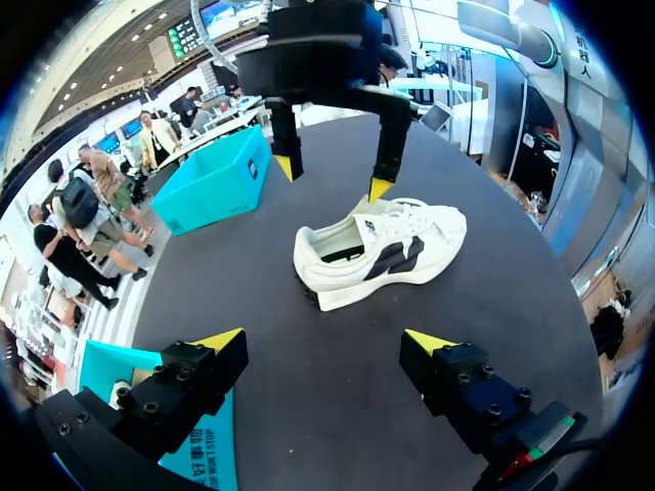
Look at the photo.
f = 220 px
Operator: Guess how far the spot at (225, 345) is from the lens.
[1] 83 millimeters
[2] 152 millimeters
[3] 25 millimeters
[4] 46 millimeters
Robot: 1
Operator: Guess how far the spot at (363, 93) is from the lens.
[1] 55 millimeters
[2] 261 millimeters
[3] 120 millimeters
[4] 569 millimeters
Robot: 3
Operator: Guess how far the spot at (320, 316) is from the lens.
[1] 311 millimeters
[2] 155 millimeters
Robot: 1
